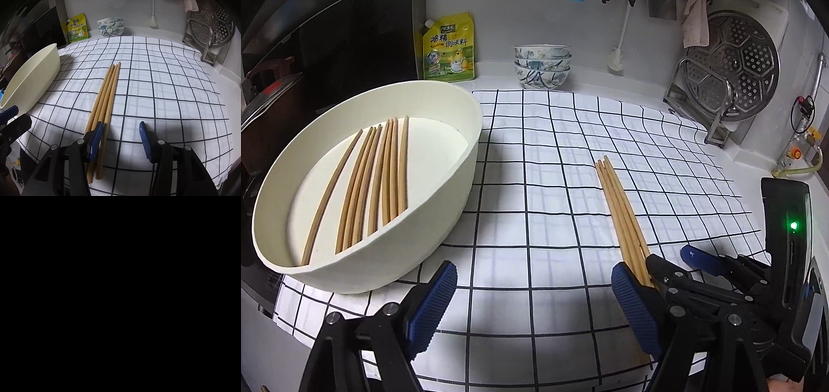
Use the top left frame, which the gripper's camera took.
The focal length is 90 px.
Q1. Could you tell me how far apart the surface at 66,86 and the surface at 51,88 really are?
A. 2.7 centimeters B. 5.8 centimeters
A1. B

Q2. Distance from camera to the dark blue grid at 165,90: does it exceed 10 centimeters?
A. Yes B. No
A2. A

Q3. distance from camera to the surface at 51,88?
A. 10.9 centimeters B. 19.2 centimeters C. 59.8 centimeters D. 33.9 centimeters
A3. B

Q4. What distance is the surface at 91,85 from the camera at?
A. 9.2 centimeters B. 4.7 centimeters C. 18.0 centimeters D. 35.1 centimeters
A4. C

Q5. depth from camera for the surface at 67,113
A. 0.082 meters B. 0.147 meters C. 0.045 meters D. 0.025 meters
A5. B

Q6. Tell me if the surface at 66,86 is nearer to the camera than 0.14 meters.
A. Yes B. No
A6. B

